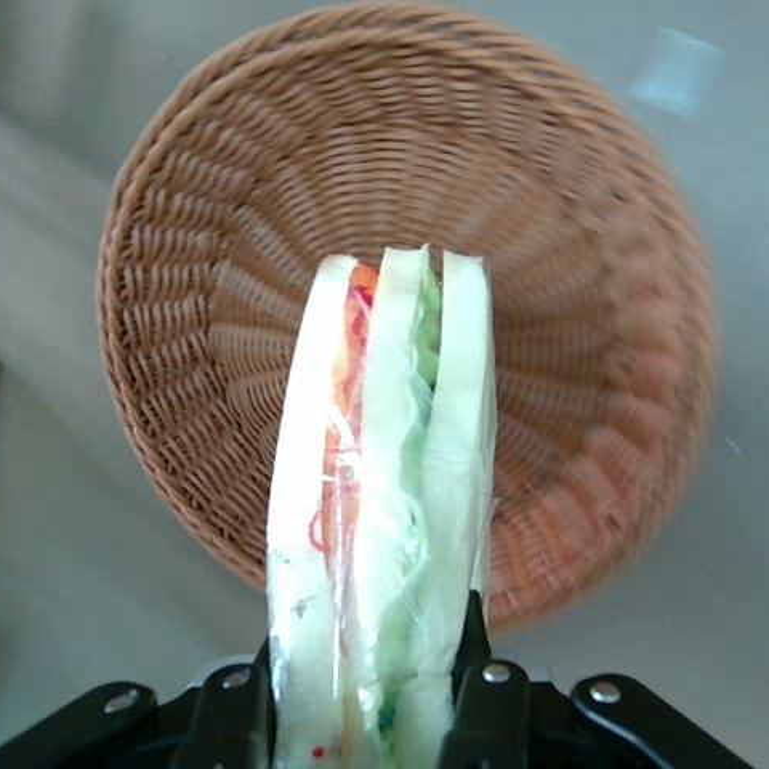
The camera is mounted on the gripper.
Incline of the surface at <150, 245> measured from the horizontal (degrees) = 59
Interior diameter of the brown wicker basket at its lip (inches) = 11
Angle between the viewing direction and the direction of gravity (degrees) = 24
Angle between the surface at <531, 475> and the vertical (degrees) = 78
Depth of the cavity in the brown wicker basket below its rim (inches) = 2
